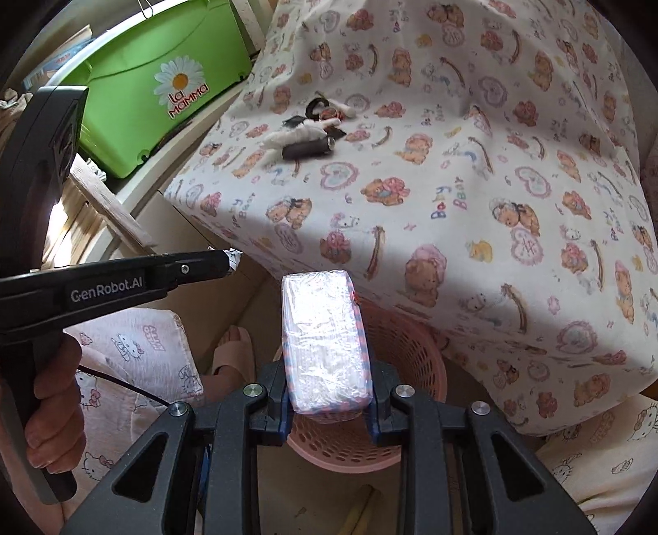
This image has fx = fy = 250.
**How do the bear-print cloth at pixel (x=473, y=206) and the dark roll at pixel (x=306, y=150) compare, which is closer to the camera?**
the bear-print cloth

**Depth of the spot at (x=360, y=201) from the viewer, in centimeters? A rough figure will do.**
17 cm

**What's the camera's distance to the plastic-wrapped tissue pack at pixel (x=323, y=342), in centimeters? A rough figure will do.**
9 cm

